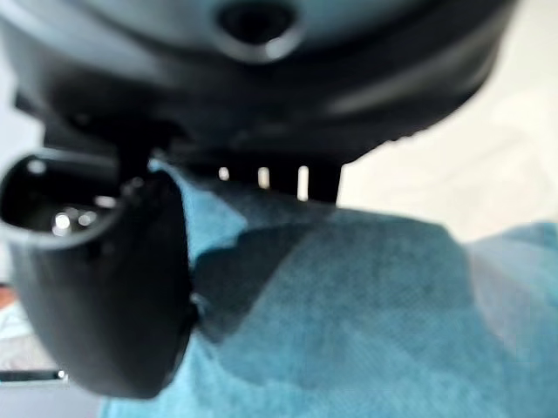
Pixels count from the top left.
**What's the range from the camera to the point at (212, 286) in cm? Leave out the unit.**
9.9

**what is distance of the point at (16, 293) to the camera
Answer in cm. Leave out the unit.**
6.5

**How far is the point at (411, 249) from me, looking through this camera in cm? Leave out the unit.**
11.0

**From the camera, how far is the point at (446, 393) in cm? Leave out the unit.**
9.7

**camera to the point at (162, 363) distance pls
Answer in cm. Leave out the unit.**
9.1

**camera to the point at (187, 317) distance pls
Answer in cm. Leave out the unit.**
9.8

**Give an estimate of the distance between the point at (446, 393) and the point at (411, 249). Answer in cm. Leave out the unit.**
5.3

